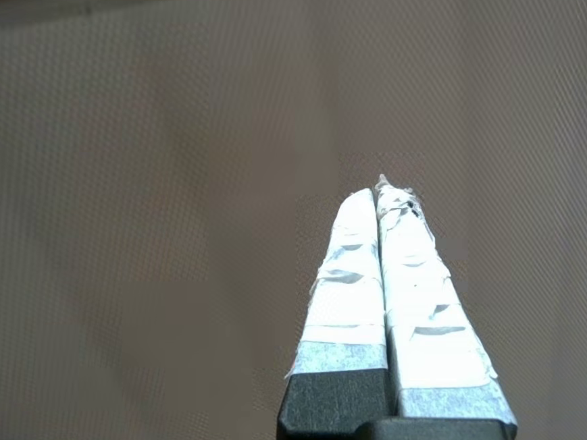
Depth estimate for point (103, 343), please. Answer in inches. 14.3in.
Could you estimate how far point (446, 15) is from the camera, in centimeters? 22.1cm.
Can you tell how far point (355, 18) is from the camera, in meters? 0.231m.
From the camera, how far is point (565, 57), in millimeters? 226mm.
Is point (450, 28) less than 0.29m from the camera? Yes.
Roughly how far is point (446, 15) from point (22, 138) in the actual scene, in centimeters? 26.0cm.
